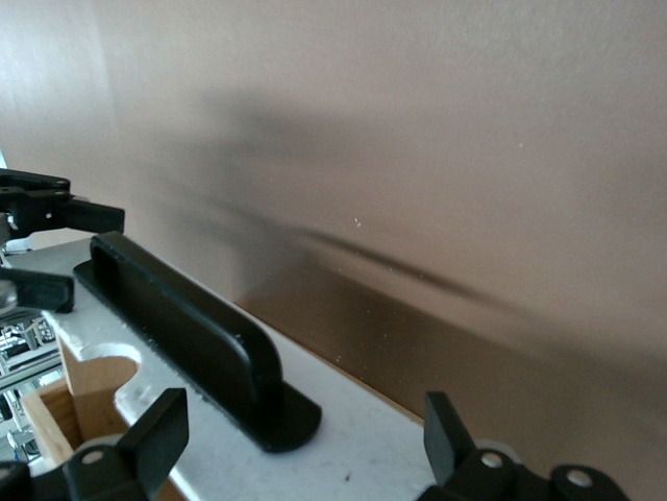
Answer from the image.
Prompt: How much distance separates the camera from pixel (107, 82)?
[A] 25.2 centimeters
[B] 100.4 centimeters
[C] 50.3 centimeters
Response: C

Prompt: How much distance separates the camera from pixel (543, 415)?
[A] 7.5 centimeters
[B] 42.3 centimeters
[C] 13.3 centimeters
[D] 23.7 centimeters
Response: D

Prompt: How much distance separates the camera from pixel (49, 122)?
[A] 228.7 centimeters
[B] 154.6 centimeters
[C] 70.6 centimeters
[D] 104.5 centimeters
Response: C

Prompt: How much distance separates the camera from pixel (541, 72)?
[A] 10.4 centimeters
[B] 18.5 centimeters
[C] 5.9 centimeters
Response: B

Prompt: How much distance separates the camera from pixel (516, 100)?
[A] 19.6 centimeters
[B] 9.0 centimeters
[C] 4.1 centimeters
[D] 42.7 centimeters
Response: A

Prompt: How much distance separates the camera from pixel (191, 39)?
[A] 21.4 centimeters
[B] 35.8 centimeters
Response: B

